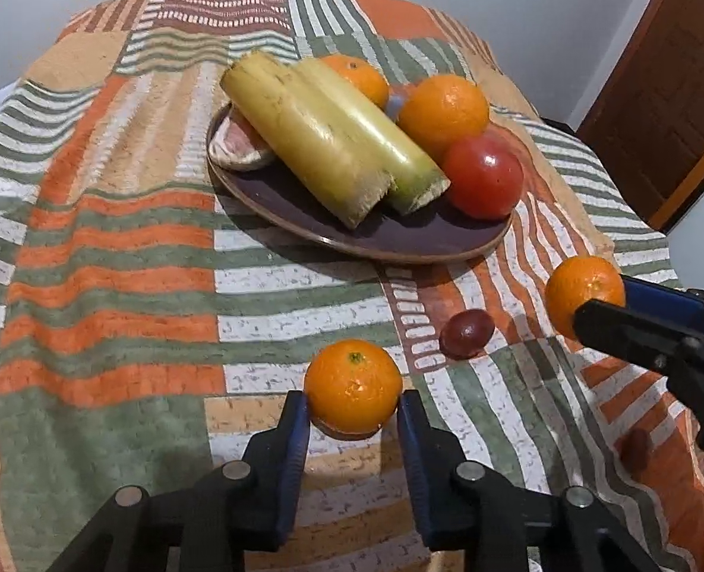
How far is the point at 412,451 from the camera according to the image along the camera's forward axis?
0.087 metres

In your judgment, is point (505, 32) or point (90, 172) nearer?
point (90, 172)

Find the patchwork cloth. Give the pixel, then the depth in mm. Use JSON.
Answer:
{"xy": [106, 295], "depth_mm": 128}

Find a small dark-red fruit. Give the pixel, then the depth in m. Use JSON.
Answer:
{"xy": [466, 332], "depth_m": 0.154}

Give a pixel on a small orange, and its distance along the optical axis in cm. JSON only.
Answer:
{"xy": [353, 387], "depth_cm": 11.1}

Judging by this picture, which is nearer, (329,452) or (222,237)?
(329,452)

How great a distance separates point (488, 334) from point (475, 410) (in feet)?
0.117

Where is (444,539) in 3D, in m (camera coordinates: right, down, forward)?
(0.019, 0.053, 0.061)

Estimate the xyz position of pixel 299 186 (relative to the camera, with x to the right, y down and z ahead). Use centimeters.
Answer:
(-2.8, -5.4, 19.0)

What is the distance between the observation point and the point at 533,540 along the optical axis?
0.187ft

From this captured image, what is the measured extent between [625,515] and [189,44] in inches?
20.22

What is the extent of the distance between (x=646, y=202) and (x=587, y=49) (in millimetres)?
882

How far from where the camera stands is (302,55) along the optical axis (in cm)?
33.6

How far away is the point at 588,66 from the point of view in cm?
145.4

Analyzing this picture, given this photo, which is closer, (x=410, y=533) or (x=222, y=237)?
(x=410, y=533)

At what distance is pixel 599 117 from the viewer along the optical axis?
5.159ft

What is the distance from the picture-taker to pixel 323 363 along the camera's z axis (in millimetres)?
118

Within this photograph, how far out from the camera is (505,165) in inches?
7.09

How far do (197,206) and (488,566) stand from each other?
0.599 ft

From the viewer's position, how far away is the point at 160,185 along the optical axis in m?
0.171
